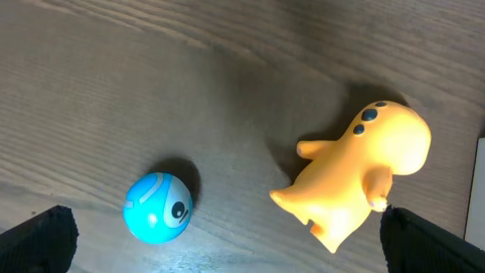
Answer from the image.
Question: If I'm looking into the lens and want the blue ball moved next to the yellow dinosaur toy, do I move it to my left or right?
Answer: left

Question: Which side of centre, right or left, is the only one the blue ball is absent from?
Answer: right

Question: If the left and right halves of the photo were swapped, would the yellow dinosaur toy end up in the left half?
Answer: yes

